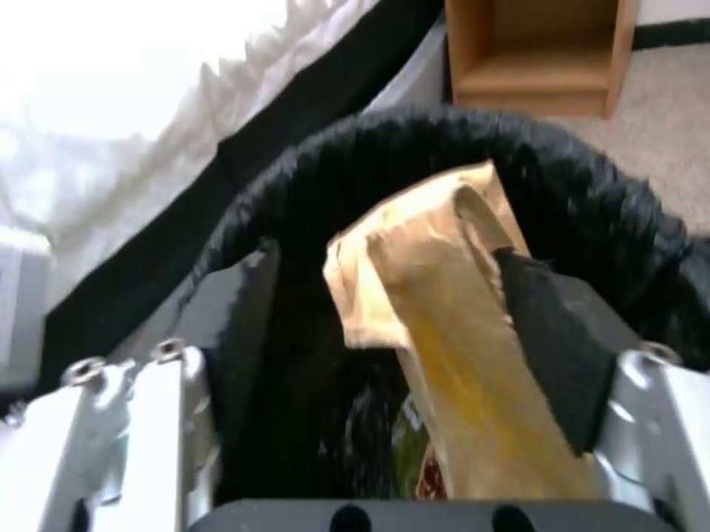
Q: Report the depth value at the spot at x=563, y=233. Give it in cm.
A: 18.9 centimeters.
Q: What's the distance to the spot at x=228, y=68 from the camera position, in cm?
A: 51.4 centimeters.
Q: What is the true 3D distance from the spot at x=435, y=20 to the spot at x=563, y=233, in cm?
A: 95.3 centimeters.
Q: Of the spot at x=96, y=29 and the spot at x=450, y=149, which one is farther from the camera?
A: The spot at x=96, y=29.
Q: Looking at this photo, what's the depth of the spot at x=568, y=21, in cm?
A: 106.2 centimeters.
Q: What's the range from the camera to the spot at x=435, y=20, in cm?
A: 99.2 centimeters.
